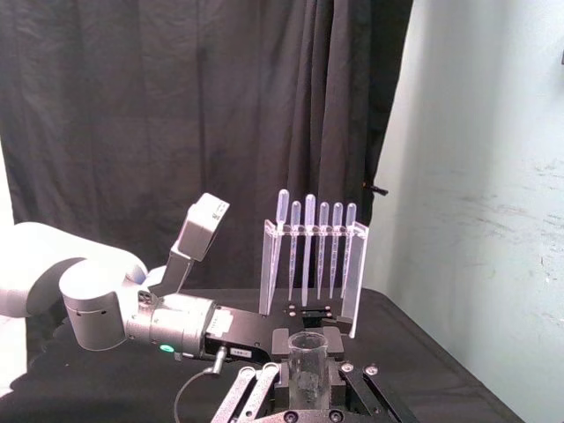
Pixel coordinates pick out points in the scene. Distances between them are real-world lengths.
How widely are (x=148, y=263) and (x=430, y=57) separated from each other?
1170mm

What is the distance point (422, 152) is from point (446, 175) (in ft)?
0.519

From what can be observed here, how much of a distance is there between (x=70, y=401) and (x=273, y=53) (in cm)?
107.7

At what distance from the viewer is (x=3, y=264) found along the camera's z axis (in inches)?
13.28

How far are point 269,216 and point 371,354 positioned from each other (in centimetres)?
68.5

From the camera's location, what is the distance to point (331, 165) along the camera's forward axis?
89.6cm

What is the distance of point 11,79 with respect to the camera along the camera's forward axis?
3.588 feet

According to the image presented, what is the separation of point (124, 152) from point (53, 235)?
85.1cm

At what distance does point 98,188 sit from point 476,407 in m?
1.189

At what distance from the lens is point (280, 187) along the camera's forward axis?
1124 millimetres

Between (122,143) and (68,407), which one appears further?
(122,143)

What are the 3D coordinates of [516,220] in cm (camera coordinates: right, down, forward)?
(51.1, 0.8, 76.0)

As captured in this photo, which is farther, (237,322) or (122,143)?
(122,143)

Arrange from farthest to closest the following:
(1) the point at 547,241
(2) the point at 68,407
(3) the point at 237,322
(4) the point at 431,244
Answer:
(4) the point at 431,244
(1) the point at 547,241
(2) the point at 68,407
(3) the point at 237,322

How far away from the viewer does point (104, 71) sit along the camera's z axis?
1.102m

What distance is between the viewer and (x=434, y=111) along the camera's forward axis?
1076 mm

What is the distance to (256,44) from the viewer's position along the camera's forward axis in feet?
3.692

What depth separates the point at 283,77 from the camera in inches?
44.00

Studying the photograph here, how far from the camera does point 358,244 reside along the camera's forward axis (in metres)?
0.564

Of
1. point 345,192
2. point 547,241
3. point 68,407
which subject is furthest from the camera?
point 345,192

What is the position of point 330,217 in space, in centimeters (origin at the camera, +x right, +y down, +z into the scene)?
(7.8, 0.0, 60.2)

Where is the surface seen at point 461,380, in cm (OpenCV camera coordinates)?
(25.0, 23.3, 48.9)

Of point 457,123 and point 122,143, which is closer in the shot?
point 457,123
